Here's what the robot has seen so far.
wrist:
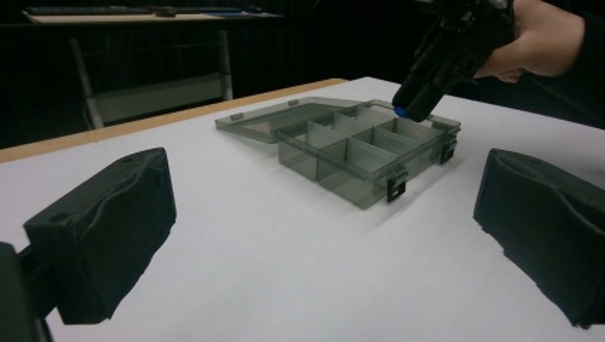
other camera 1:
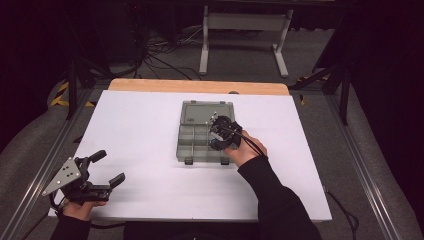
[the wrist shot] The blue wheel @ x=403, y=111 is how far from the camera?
13.9 inches
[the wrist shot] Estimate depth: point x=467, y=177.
13.9 inches
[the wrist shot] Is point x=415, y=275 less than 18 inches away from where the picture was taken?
yes
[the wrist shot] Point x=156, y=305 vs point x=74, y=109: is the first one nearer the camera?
yes
